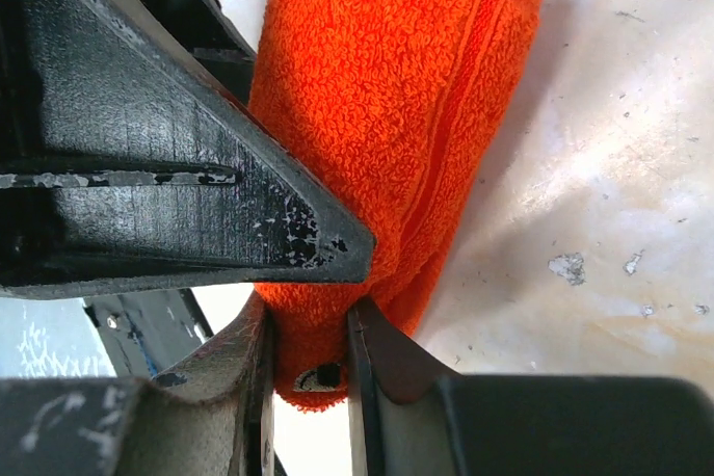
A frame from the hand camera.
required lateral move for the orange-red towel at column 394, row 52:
right
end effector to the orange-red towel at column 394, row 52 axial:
0.3 in
